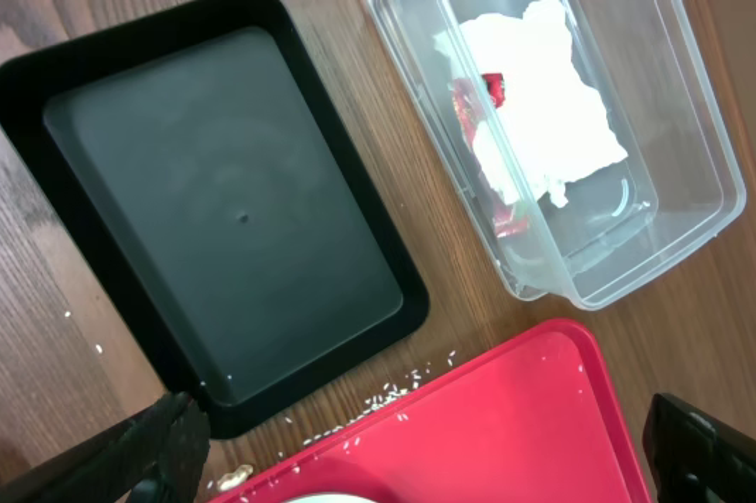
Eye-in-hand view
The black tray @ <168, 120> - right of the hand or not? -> No.
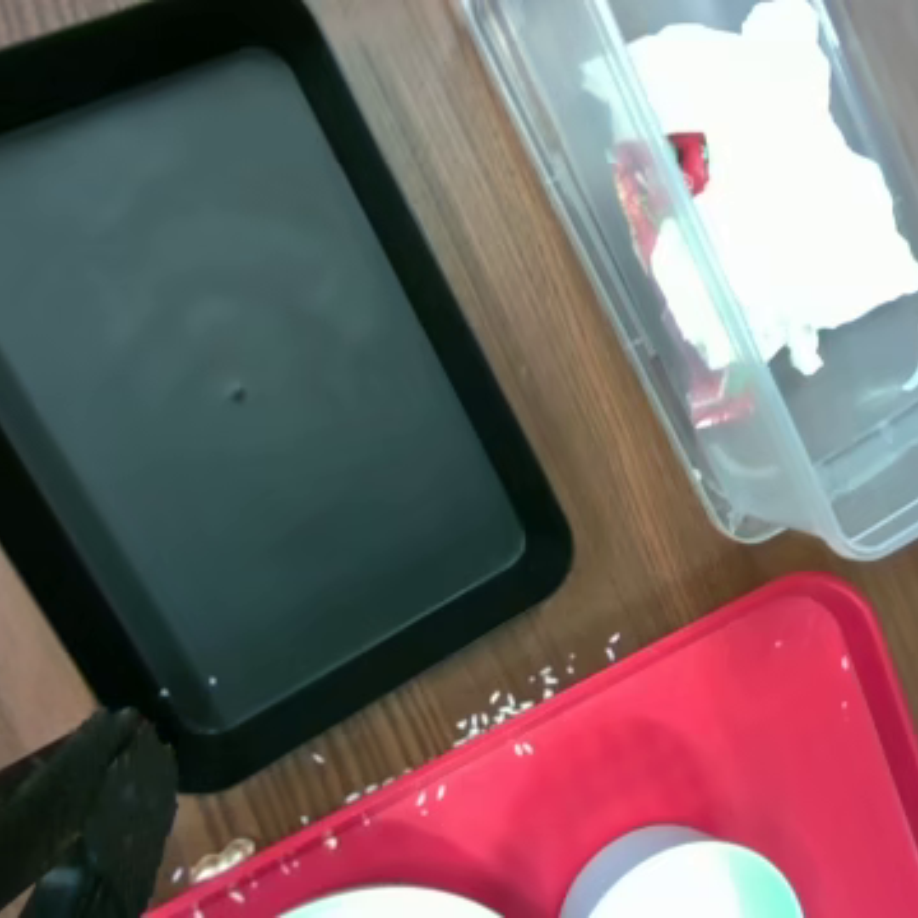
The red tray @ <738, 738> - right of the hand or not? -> Yes.
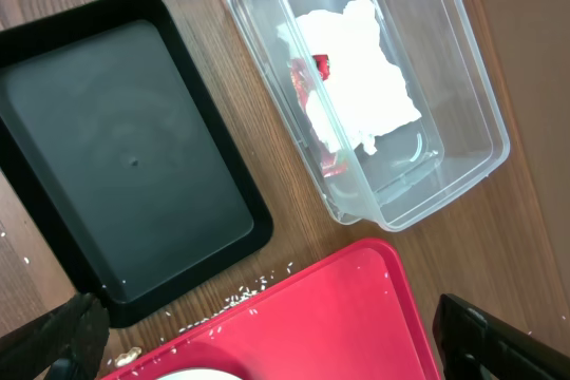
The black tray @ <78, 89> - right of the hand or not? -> No.
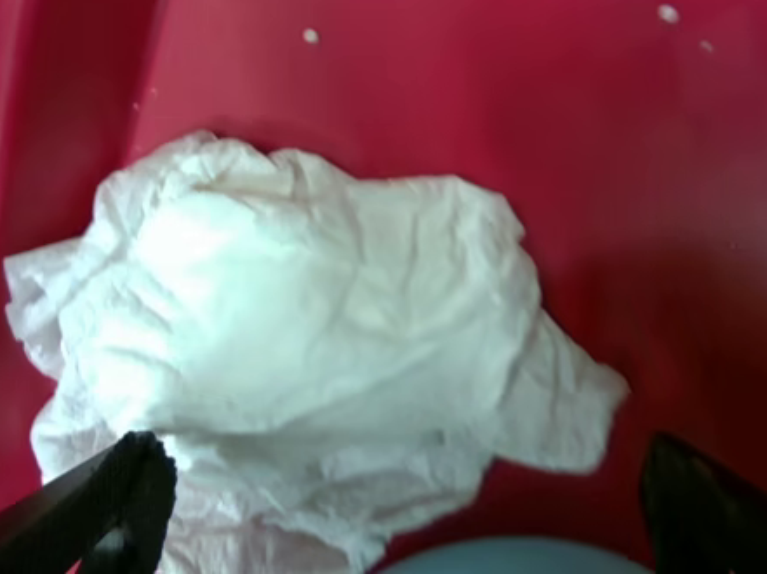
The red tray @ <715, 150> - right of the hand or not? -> Yes.
